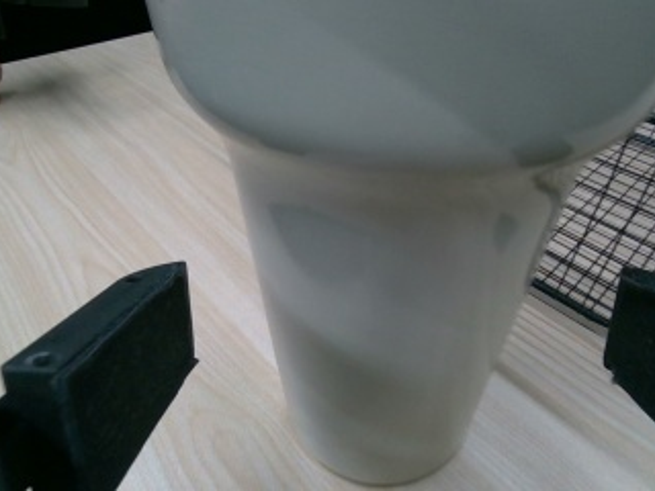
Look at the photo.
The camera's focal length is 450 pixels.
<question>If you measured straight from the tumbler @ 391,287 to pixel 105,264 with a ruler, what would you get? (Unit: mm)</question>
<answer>211mm</answer>
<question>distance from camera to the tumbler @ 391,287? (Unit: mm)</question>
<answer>91mm</answer>
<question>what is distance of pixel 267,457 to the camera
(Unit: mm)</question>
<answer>172mm</answer>
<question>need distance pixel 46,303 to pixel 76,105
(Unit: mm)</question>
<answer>245mm</answer>
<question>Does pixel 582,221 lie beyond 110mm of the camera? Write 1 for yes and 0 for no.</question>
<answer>1</answer>
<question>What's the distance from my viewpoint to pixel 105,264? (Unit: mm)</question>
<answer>253mm</answer>
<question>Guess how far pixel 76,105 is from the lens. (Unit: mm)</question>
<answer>405mm</answer>
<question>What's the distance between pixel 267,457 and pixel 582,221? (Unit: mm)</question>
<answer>223mm</answer>
